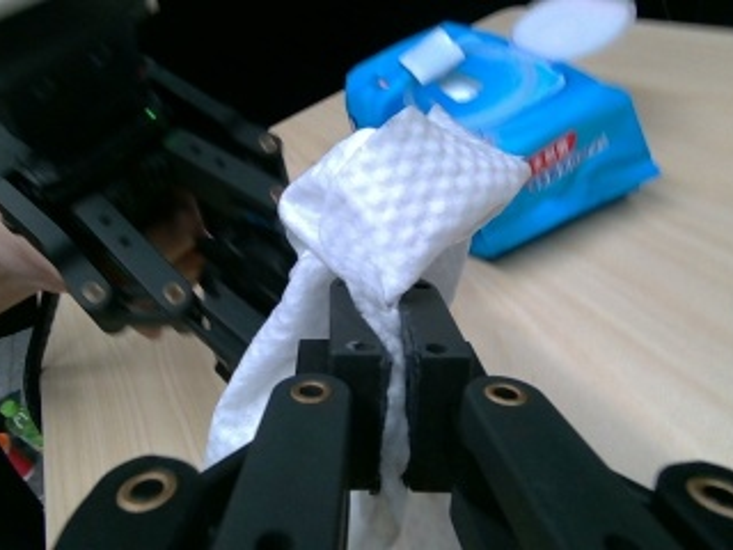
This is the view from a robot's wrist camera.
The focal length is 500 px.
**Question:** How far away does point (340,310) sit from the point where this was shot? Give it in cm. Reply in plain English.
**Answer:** It's about 8.6 cm away.

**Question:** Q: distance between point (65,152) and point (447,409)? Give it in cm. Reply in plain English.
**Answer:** About 14.1 cm apart.

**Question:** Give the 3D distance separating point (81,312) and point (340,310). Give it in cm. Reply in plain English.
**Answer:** They're about 35.8 cm apart.

